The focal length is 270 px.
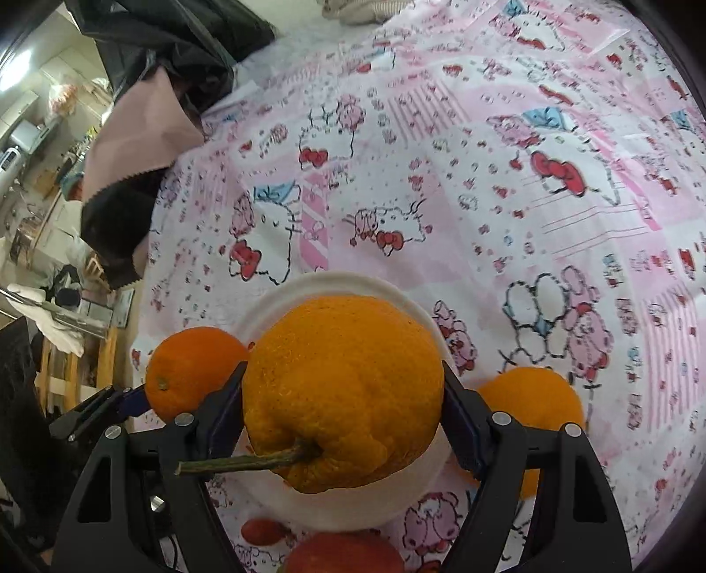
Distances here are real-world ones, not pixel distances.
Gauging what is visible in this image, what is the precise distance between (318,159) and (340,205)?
0.301 feet

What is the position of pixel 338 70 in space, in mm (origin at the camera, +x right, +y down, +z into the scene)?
(-7, -415, 381)

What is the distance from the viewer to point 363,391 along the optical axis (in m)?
0.071

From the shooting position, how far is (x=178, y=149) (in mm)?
407

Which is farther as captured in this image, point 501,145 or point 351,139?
point 351,139

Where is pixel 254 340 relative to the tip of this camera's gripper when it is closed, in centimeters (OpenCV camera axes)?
(-7.9, 0.6, 10.3)

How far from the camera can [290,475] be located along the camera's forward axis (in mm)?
72

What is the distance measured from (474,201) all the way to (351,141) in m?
0.169

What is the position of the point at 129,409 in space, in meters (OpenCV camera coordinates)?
(-0.149, 0.081, 0.133)

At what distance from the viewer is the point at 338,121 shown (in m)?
0.311

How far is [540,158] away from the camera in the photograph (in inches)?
6.91

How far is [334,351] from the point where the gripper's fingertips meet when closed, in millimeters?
57

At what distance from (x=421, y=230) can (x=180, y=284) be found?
0.301m

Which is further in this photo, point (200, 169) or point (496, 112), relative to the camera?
point (200, 169)

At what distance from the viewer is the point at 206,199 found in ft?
1.170

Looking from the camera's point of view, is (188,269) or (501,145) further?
(188,269)

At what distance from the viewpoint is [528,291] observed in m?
0.165

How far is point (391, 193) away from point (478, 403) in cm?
21.0

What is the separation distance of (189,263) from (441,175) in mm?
318

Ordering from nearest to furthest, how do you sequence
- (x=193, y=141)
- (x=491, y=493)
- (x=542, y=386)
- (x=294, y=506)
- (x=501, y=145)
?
(x=491, y=493)
(x=542, y=386)
(x=294, y=506)
(x=501, y=145)
(x=193, y=141)

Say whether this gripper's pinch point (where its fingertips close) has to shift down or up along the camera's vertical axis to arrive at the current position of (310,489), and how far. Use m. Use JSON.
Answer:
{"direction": "down", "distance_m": 0.027}

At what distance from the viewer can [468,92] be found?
0.233 meters

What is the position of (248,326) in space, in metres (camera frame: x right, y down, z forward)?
(-0.083, 0.030, 0.232)

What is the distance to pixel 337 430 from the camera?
63 millimetres

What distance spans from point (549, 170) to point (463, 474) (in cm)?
25.4

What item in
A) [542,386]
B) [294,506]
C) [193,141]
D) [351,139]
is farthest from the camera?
[193,141]

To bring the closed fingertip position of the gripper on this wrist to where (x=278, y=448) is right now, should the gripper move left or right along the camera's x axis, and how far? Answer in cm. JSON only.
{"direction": "left", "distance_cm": 1.9}
